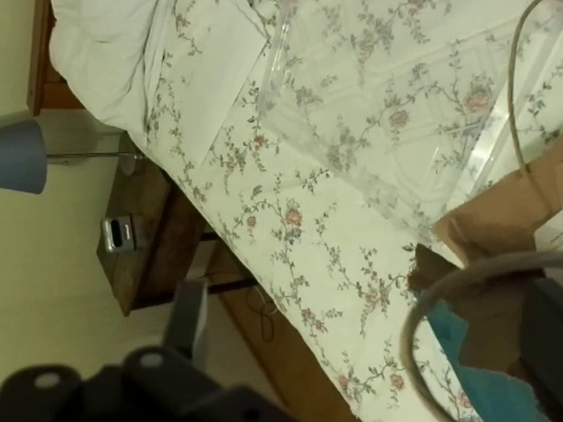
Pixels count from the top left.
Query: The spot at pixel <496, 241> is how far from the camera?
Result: 46.0cm.
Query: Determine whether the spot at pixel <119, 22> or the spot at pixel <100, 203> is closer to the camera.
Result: The spot at pixel <119, 22>.
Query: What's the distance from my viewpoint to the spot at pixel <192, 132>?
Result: 104.1cm.
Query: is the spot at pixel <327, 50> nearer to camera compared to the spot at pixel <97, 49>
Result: Yes.
